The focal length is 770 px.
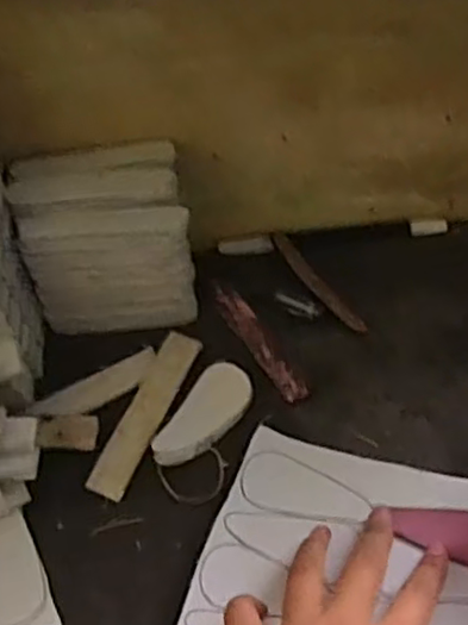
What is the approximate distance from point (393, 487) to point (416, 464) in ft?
0.060

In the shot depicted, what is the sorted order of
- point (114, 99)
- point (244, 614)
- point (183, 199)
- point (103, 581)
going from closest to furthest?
point (244, 614) < point (103, 581) < point (114, 99) < point (183, 199)

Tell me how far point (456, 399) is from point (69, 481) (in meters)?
0.220

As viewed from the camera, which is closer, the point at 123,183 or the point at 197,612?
the point at 197,612

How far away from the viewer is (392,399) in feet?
1.428

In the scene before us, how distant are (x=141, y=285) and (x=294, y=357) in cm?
9.9

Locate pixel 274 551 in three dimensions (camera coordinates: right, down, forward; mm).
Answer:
(20, 121, 380)

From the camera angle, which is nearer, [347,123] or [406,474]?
[406,474]

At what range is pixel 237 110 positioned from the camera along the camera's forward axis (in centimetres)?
44.1

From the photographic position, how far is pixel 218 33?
0.405 meters

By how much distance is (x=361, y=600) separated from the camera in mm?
328

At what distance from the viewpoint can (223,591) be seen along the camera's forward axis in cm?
36.9

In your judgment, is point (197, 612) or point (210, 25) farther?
point (210, 25)

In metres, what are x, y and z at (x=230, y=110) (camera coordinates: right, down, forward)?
(-0.002, -0.111, 0.440)

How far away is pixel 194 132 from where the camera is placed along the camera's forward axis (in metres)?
0.447

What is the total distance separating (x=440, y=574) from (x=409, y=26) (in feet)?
0.896

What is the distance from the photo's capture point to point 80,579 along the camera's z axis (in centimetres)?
38.7

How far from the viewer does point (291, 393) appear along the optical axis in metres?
0.442

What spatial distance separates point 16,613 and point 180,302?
0.644 ft

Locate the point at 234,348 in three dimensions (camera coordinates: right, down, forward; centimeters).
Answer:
(0.0, 2.2, 46.4)

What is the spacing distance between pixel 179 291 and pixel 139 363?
0.160ft

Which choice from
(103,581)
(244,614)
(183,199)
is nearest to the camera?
(244,614)

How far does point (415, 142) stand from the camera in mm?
465
